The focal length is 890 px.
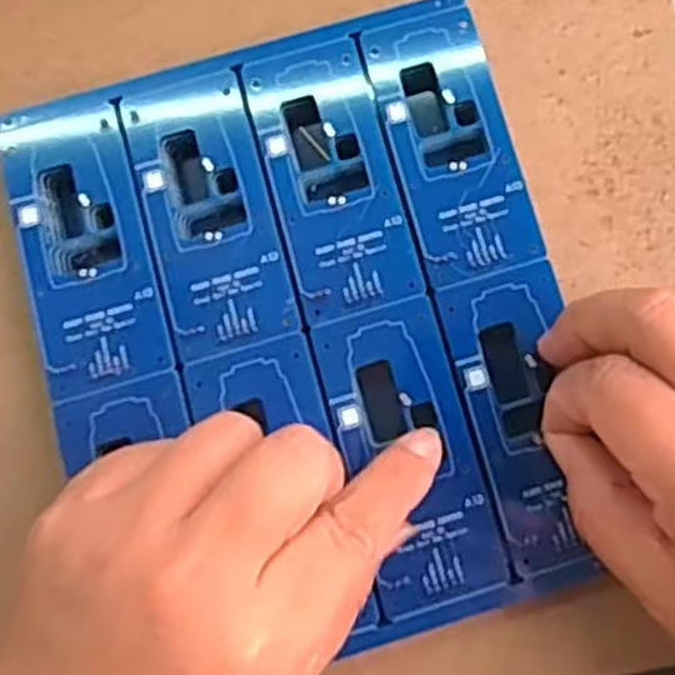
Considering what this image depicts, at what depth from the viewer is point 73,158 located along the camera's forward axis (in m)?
0.30

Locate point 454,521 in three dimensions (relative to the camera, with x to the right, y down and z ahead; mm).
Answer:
(37, 55, 282)

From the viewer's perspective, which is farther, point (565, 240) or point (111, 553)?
point (565, 240)

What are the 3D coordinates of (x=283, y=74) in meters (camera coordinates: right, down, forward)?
(-0.018, -0.088, 0.293)

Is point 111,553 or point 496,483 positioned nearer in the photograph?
point 111,553

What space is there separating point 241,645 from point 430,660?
0.331 feet

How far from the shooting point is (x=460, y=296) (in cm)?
28.5

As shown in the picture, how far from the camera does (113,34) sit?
31.8 centimetres

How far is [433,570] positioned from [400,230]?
0.342ft

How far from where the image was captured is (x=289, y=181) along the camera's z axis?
0.29 metres

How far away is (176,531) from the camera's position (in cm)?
23.2

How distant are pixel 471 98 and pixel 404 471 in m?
0.12

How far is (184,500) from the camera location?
0.24 metres

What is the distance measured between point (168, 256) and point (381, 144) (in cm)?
7.7

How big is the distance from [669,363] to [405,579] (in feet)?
0.35

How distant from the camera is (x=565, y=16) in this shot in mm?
301

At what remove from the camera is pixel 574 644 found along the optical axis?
296 mm

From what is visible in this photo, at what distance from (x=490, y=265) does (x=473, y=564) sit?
9.1 centimetres

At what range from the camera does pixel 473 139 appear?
0.935ft

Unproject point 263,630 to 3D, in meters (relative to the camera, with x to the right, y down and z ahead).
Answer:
(-0.016, 0.066, 0.226)
